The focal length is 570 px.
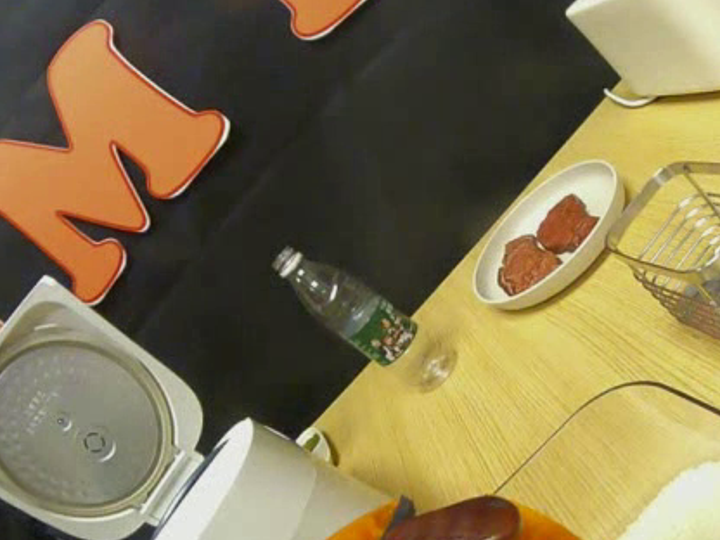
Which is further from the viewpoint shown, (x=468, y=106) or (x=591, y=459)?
(x=468, y=106)

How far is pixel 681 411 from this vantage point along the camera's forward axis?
292mm

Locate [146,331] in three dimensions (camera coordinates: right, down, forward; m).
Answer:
(-0.336, 0.108, 0.818)

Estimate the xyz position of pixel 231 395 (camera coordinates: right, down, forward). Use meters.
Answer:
(-0.212, 0.227, 0.860)

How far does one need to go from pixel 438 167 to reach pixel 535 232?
23.6cm

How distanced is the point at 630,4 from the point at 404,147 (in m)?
0.41

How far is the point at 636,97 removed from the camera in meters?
0.66

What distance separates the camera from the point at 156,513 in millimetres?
503

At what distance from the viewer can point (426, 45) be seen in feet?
2.43

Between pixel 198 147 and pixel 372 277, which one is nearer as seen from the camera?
pixel 198 147

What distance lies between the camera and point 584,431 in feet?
1.17

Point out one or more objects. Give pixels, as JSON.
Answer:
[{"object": "water bottle", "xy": [359, 315]}, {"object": "rice cooker", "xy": [237, 532]}]

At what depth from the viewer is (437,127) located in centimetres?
77.6

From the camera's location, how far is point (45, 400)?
0.47m

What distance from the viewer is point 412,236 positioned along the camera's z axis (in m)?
0.82

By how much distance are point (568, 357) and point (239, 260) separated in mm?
517

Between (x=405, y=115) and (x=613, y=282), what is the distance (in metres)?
0.44

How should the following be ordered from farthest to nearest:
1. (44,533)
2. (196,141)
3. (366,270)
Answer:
1. (44,533)
2. (366,270)
3. (196,141)
